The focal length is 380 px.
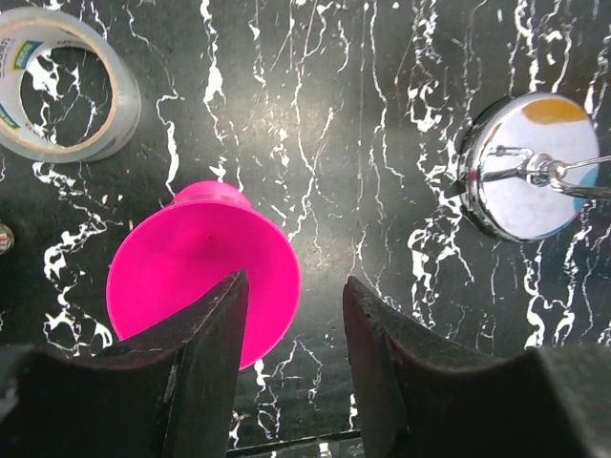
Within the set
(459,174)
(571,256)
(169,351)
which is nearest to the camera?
(169,351)

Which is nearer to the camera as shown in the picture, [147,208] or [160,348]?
[160,348]

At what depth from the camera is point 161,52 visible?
0.287m

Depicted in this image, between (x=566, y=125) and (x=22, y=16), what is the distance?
1.442 feet

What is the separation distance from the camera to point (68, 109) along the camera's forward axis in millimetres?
280

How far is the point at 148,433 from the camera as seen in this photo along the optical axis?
0.200ft

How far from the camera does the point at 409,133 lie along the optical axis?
34.0cm

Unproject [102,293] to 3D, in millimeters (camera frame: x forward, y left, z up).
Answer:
(313, 165, -52)

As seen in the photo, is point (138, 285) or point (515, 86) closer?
point (138, 285)

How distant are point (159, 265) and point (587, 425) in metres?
0.196

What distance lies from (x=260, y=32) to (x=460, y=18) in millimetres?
180

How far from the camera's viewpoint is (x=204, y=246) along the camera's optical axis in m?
0.235

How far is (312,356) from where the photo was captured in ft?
1.196

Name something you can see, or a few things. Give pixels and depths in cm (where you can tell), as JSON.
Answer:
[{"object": "tape roll", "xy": [67, 80], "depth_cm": 27.7}, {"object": "glass", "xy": [196, 272]}]

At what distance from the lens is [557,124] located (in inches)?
13.54

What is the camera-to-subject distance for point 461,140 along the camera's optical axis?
1.153 ft

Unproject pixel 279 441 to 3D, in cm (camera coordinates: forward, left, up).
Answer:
(37.7, 2.0, -21.3)

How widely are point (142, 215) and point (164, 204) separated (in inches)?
0.78
